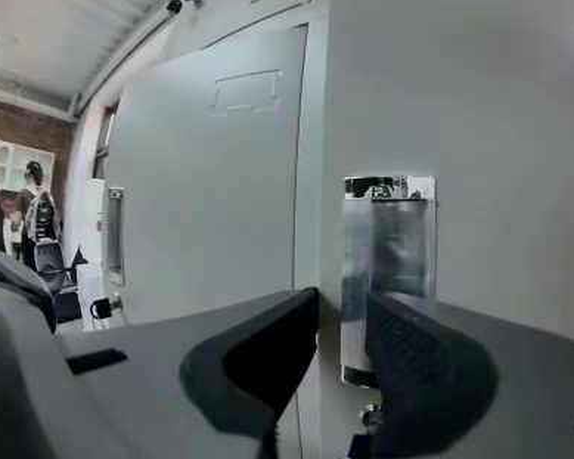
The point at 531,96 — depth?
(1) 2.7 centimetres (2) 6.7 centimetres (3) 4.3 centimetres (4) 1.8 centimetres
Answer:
(2) 6.7 centimetres
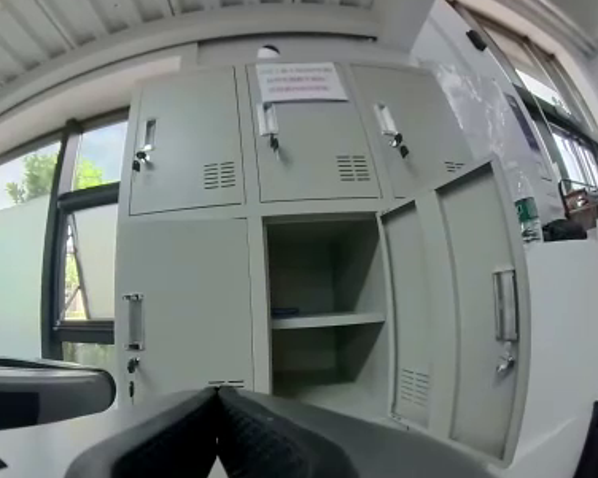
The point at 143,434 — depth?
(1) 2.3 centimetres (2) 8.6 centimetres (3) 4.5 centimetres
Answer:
(3) 4.5 centimetres
